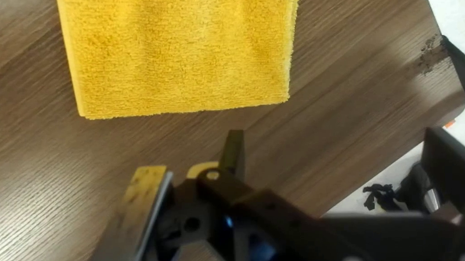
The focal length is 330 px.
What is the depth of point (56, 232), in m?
0.330
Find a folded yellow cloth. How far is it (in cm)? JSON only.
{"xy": [179, 27], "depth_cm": 27.3}
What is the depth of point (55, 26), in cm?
25.6
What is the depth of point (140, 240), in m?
0.084
